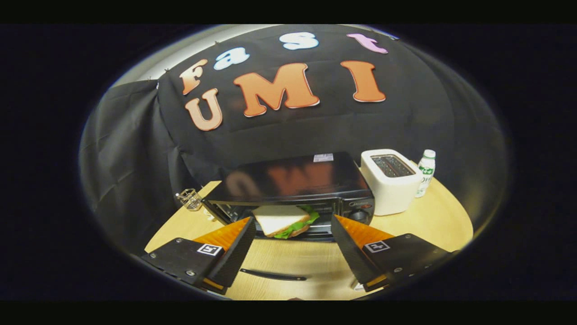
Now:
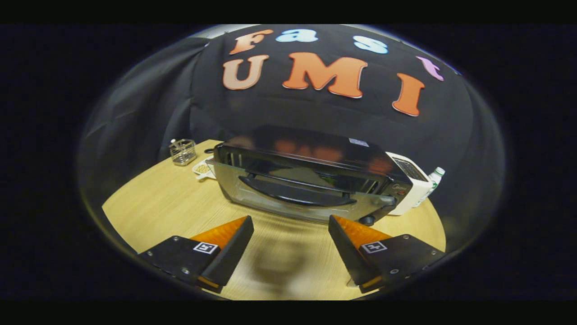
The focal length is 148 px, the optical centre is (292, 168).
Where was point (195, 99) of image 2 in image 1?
[180, 146]
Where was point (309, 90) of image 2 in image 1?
[269, 112]
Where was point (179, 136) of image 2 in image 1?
[184, 185]
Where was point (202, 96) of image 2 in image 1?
[187, 145]
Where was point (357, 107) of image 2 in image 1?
[322, 113]
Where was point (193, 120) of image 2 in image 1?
[189, 166]
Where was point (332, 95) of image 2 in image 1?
[291, 110]
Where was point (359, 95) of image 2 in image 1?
[317, 100]
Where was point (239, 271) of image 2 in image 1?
[250, 290]
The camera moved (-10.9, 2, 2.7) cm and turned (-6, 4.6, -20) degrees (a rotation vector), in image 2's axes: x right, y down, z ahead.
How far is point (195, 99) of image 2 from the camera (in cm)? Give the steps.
Same point in image 1: (180, 146)
Lens distortion: too large to triangulate
Estimated depth ≈ 81.2 cm
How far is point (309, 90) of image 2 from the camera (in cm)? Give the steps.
Same point in image 1: (269, 112)
Lens distortion: too large to triangulate
Estimated depth ≈ 62.9 cm
